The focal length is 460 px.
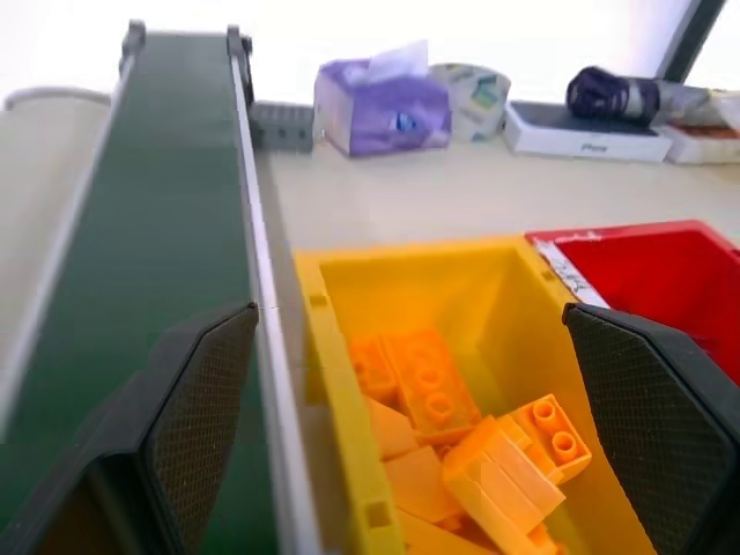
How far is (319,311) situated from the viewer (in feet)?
0.585

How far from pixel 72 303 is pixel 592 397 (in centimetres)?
18.1

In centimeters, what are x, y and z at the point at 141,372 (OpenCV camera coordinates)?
(-3.4, 1.4, 6.7)

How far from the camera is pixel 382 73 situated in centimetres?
43.2

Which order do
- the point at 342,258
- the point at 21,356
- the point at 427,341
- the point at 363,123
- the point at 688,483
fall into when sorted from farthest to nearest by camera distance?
the point at 363,123, the point at 427,341, the point at 342,258, the point at 21,356, the point at 688,483

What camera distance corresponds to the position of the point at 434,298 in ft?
0.771

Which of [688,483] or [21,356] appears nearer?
[688,483]

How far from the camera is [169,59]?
0.411 metres

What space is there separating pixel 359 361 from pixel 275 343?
0.063 metres

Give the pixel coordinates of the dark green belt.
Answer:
(140, 253)

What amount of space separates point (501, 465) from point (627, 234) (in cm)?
15.8

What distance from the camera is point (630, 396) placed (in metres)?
0.078

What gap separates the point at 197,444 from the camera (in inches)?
2.73

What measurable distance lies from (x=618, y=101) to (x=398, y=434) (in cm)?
47.5

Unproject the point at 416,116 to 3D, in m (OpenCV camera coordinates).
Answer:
(0.045, -0.158, 0.439)

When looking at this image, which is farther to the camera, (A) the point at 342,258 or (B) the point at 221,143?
(B) the point at 221,143

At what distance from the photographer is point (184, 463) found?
6.5cm

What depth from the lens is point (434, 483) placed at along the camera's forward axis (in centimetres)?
17.2
